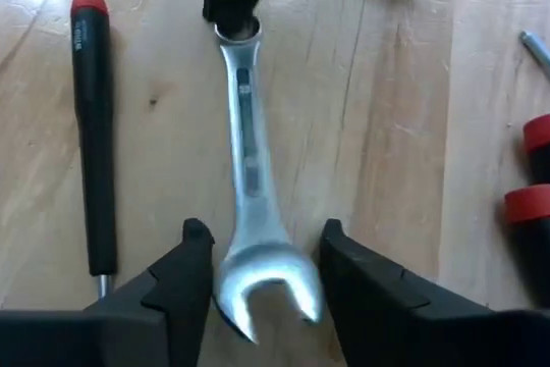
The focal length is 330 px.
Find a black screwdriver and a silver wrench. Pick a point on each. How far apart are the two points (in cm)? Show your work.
Black screwdriver: at (93, 143), depth ≈ 10.9 cm
Silver wrench: at (244, 153), depth ≈ 11.1 cm
Difference across the image ≈ 5.0 cm
Depth difference = 11.1 − 10.9 = 0.2 cm
Total distance = √(difference across the image² + depth difference²) = √(5.0² + 0.2²) = 5.0 cm
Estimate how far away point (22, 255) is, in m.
0.101
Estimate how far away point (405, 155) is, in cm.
10.6
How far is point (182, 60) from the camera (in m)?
0.122
